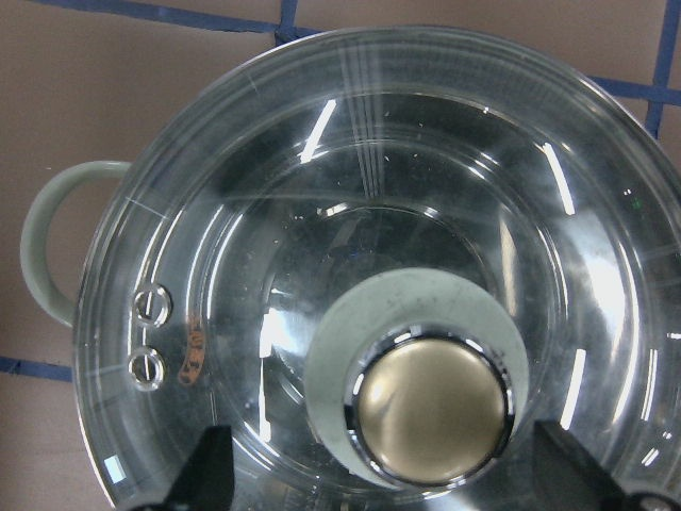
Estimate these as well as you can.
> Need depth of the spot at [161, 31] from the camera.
Approx. 31.3 centimeters
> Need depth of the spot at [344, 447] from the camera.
Approx. 14.3 centimeters
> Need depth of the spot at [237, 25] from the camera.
Approx. 31.3 centimeters
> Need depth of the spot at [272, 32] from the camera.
Approx. 31.4 centimeters
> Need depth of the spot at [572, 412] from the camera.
Approx. 22.9 centimeters
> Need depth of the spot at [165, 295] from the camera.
Approx. 17.7 centimeters
